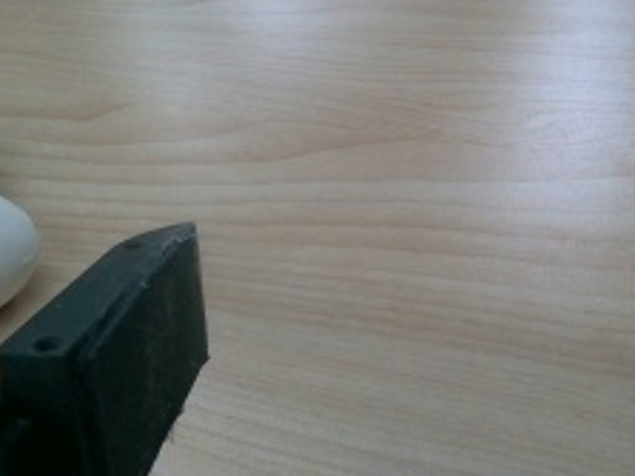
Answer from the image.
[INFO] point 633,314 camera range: 145 millimeters
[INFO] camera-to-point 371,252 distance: 172 millimeters
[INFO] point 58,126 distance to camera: 236 millimeters
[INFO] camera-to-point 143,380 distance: 78 millimeters
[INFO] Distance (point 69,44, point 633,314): 255 millimeters
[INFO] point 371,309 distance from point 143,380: 86 millimeters
